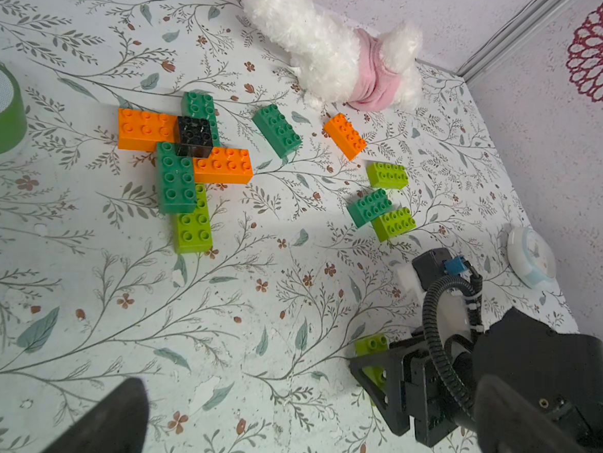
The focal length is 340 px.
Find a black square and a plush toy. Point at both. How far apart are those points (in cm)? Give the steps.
Black square: at (195, 143), depth ≈ 33.9 cm
Plush toy: at (356, 69), depth ≈ 48.0 cm
Offset in the image plane ≈ 21.1 cm
Depth offset = 48.0 − 33.9 = 14.1 cm
Straight-line distance = √(offset in the image plane² + depth offset²) = √(21.1² + 14.1²) = 25.4 cm
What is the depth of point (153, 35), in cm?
43.7
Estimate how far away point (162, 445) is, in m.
0.271
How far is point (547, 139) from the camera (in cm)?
76.5
